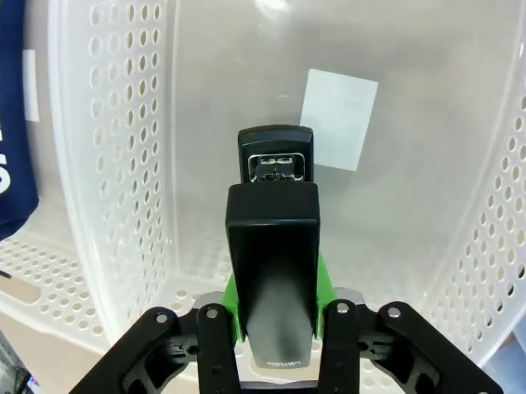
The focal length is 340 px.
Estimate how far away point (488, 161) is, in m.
0.165
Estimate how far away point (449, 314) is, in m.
0.180
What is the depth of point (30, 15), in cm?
15.6
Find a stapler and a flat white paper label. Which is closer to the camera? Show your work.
Stapler: at (275, 255), depth ~ 9.5 cm
Flat white paper label: at (340, 120), depth ~ 17.0 cm
Depths: 9.5 < 17.0
Closer: stapler
